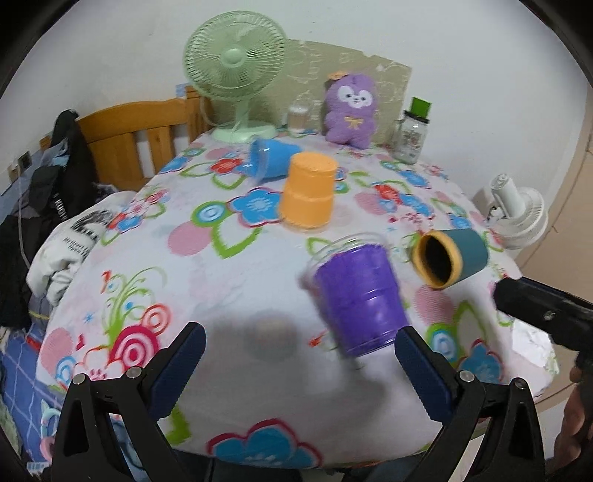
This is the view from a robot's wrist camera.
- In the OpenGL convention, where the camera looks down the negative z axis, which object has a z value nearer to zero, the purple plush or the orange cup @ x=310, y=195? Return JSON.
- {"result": "the orange cup"}
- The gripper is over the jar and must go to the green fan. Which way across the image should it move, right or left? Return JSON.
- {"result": "left"}
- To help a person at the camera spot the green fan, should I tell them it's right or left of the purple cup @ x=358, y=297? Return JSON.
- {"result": "left"}
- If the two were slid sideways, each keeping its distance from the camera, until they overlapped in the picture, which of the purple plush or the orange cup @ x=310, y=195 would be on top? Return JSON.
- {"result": "the orange cup"}
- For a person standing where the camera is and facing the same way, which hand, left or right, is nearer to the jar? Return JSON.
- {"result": "right"}
